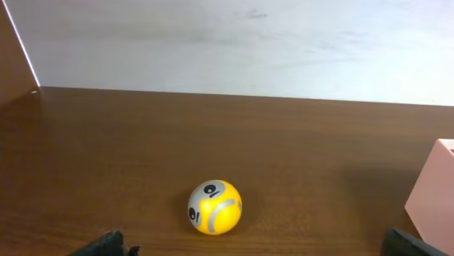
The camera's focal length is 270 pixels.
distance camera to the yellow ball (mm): 274
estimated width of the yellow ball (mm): 57
